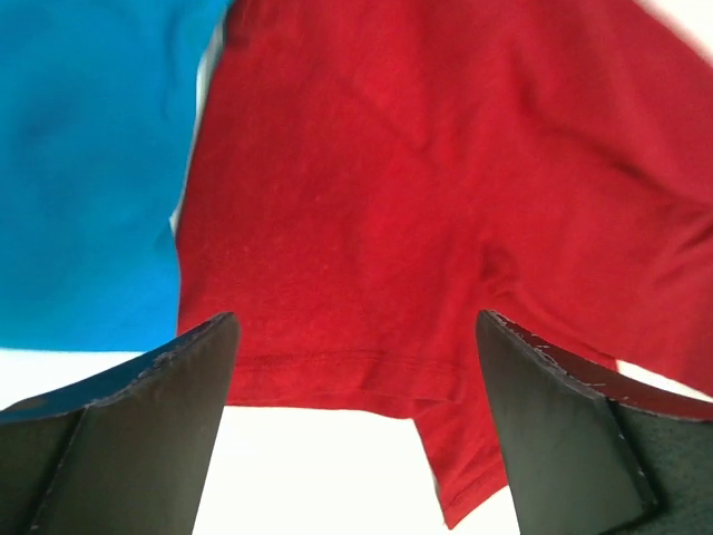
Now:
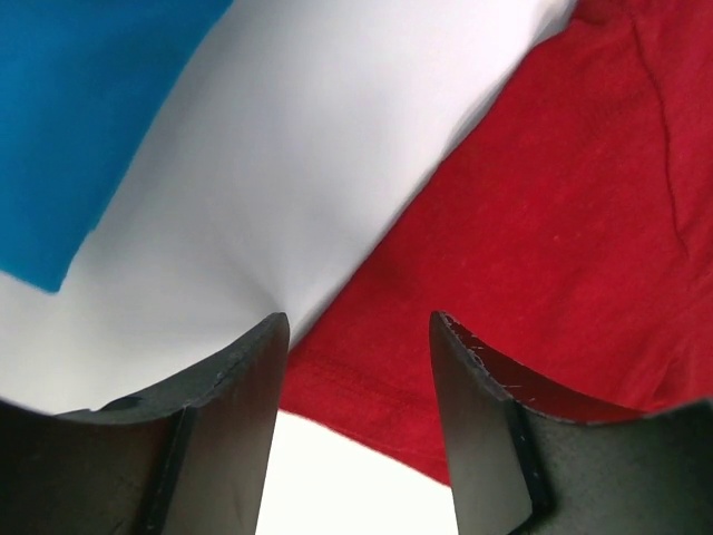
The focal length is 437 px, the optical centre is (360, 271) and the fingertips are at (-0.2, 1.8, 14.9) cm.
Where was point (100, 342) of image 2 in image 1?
out of view
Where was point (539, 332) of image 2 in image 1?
[347, 271]
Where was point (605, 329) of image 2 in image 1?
[404, 245]
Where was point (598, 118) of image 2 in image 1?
[293, 102]
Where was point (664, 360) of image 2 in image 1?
[474, 249]
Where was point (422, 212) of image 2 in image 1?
[191, 228]
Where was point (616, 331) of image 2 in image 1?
[415, 243]
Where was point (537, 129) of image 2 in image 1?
[250, 132]
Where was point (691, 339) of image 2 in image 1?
[493, 223]
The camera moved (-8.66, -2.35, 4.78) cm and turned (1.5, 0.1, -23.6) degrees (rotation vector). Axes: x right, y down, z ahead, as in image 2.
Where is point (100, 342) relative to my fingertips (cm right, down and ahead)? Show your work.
Same point in image 1: out of view, so can't triangulate
Estimated depth ≈ 13.2 cm
Right of the camera = (x - centre x) · depth / focal length = (100 - 360) · 13.2 / 437 = -7.9 cm
Down from the camera = (y - centre y) · depth / focal length = (342 - 271) · 13.2 / 437 = 2.1 cm
Offset = (right, down, depth) - fingertips = (-7.9, 2.1, 13.2) - (-0.2, 1.8, 14.9) = (-7.7, 0.3, -1.7) cm
Between the fingers? no
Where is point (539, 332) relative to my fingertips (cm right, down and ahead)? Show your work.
Same point in image 1: (347, 271)
Lens distortion: small
Corrected for the turn = (347, 271) rotated by (-1.5, -0.1, 23.6) degrees = (345, 277)
Disparity in x = 345 - 539 = -194 px
Pixels from centre = 345 - 360 = -15 px
Depth = (focal length · move right - pixels from centre · move ahead) / disparity = (437 · (-8.66) - (-15) · 4.78) / (-194) = (-3784.42 - (-71.7)) / (-194) = -3712.72 / (-194) = 19.1 cm
Right of the camera = (x - centre x) · depth / focal length = (539 - 360) · 19.1 / 437 = 7.8 cm
Down from the camera = (y - centre y) · depth / focal length = (332 - 271) · 19.1 / 437 = 2.7 cm
Offset = (right, down, depth) - fingertips = (7.8, 2.7, 19.1) - (-0.2, 1.8, 14.9) = (8.0, 0.9, 4.2) cm
Between the fingers? no
